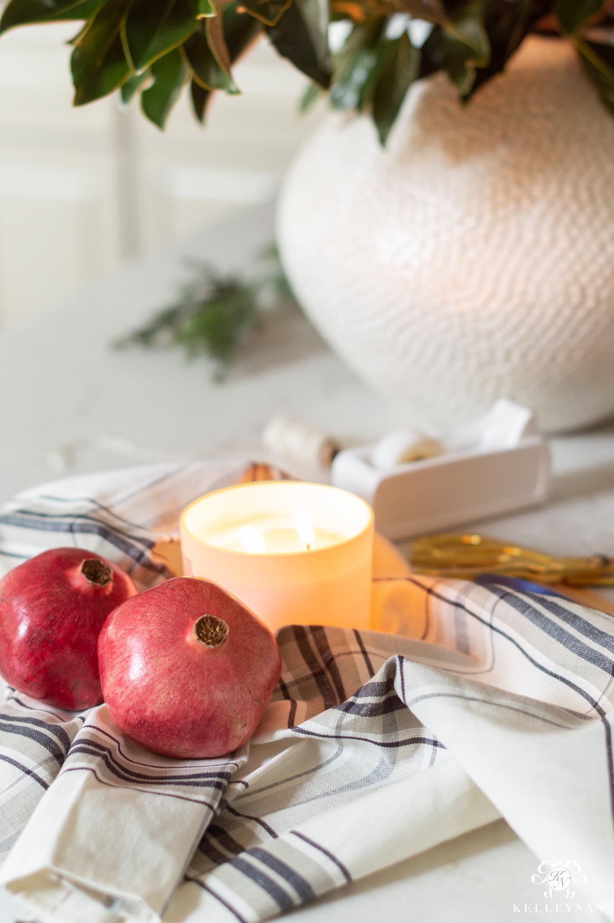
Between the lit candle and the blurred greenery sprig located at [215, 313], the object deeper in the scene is the blurred greenery sprig.
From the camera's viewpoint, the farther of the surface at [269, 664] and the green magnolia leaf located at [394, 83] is the green magnolia leaf located at [394, 83].
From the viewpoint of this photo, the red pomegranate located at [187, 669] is 0.591 metres away.
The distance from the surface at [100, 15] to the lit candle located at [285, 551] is 0.308 metres.
